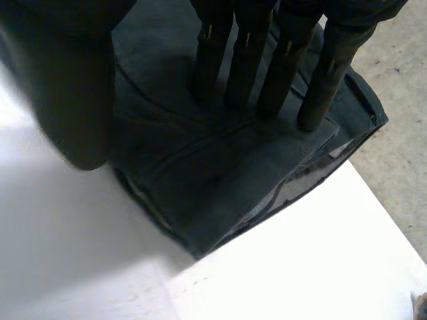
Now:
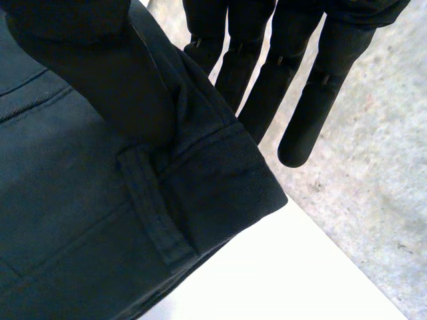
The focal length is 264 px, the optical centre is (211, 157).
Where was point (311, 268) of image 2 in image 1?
[366, 211]
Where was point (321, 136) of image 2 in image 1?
[396, 69]
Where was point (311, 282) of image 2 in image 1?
[368, 224]
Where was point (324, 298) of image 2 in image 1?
[382, 244]
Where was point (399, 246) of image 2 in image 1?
out of view
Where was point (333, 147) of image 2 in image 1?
[410, 85]
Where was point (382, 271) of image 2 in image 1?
out of view
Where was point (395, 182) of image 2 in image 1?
out of view
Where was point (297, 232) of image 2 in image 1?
[346, 174]
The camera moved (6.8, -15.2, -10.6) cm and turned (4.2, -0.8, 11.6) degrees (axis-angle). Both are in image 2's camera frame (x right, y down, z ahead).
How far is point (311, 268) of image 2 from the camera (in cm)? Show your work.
In image 1: (366, 211)
Lens distortion: small
With the camera's turn undone = (366, 211) rotated by (-4.2, 0.8, -11.6) degrees = (383, 198)
Shift in x = 383 - 311 = 72 px
Pixels from centre = 383 - 211 = 172 px
Depth = (focal length * move right - pixels from centre * move ahead) / shift = (264 * 6.8 - 172 * (-10.6)) / 72 = (1795.2 - (-1823.2)) / 72 = 3618.4 / 72 = 50.3 cm
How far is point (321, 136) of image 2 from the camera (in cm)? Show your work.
In image 1: (396, 69)
Lens distortion: small
With the camera's turn undone = (396, 69) rotated by (-4.2, 0.8, -11.6) degrees = (377, 54)
Shift in y = 54 - 136 = -82 px
Pixels from centre = 54 - 157 = -103 px
Depth = (focal length * move down - pixels from centre * move ahead) / shift = (264 * (-15.2) - (-103) * (-10.6)) / (-82) = (-4012.8 - 1091.8) / (-82) = -5104.6 / (-82) = 62.3 cm
